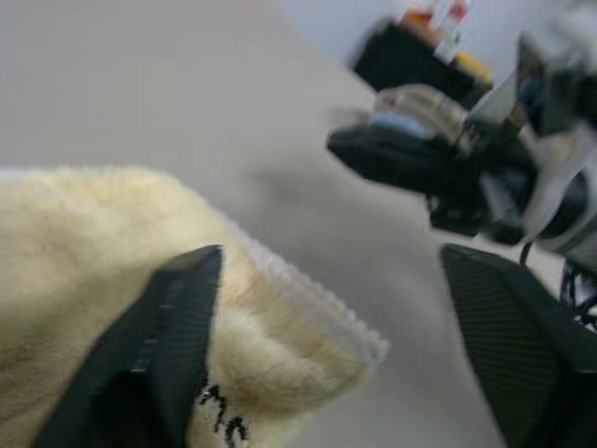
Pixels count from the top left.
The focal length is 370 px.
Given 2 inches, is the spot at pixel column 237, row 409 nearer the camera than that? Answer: nope
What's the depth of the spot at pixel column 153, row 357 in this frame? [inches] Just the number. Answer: 2.4
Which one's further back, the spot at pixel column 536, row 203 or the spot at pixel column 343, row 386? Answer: spot at pixel column 536, row 203
